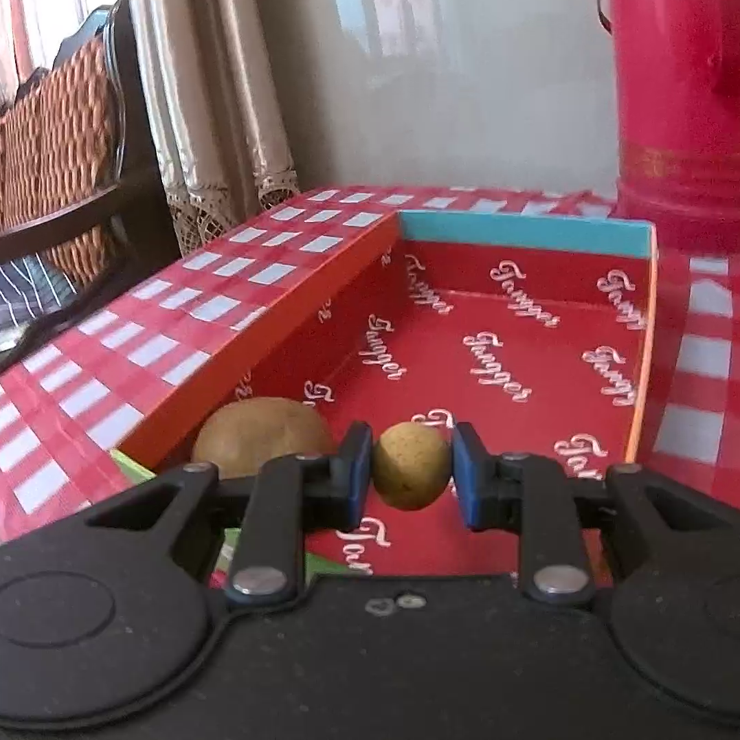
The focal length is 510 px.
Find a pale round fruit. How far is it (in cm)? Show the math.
Position in the image: (411, 455)
Edge pixels: (411, 422), (411, 510)
Size in pixels = 510 - 422 = 88 px
True size: about 2.3 cm
Depth = focal length * true size / size in pixels = 510 * 2.3 / 88 = 13.3 cm
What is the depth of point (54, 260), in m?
0.906
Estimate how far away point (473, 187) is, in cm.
54.0
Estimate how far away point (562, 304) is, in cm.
30.5
